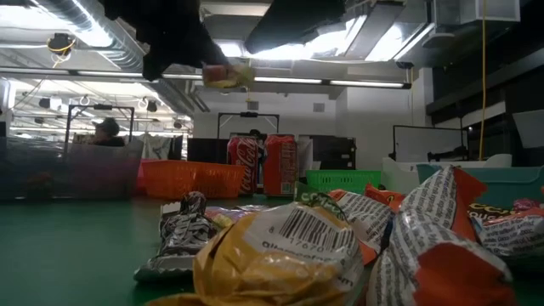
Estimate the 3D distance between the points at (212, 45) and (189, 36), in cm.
2.9
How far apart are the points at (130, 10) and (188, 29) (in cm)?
6.2
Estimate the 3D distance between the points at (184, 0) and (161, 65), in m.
0.114
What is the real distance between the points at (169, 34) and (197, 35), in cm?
3.6
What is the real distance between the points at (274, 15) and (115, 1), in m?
0.189
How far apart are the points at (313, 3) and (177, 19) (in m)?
0.153
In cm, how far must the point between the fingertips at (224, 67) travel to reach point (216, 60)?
1.6
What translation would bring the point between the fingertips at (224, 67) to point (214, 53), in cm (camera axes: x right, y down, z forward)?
-1.0, -1.4, -1.3
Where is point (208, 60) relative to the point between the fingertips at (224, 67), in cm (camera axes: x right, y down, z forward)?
-1.7, -0.4, -1.4
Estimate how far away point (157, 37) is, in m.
0.334
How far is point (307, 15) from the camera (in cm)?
24.1
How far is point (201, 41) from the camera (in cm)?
33.0
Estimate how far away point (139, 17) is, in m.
0.306
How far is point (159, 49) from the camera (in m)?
0.345
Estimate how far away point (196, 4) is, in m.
0.317
